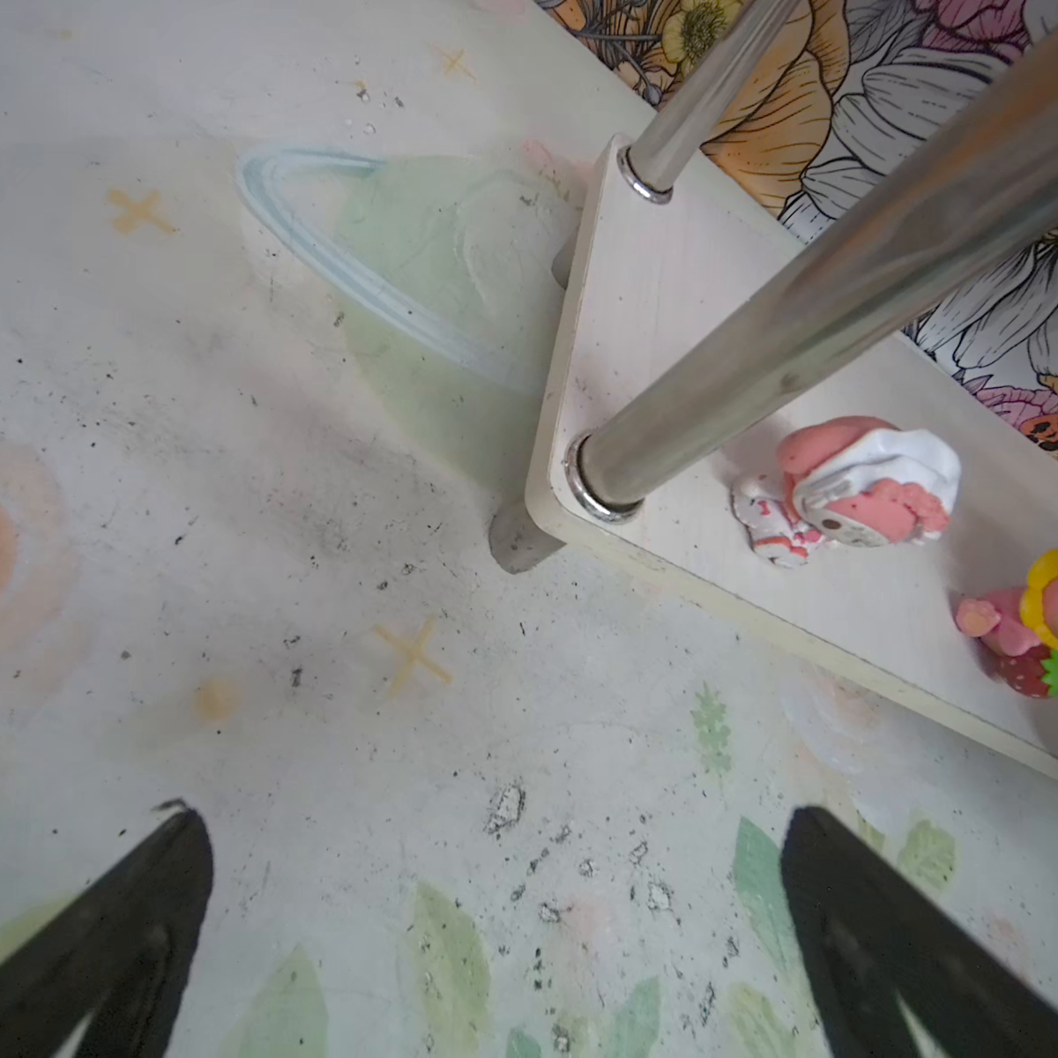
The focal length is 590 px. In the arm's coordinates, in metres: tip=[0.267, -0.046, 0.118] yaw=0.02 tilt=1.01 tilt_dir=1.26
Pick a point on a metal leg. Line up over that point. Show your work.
Metal leg: pixel (520, 545)
Going straight down, the gripper lands at: (334, 841)
Error right in the picture: about 0.055 m
Error up in the picture: about 0.094 m
Picture right, in the arm's axes = (cos(yaw), sin(yaw)) = (cos(0.02), sin(0.02)) = (1.000, 0.020)
Picture up, in the arm's axes = (-sin(yaw), cos(yaw)) = (-0.020, 1.000)
Move = error right * picture right + error up * picture up = 0.055 * (1.000, 0.020) + 0.094 * (-0.020, 1.000) = (0.053, 0.095) m
Goal = tip + move = (0.267, -0.046) + (0.053, 0.095) = (0.320, 0.049) m
Distance to move = sqrt(0.053^2 + 0.095^2) = 0.109 m
Lined up before moving (within 0.02 m)? 0.109 >= 0.02, so no
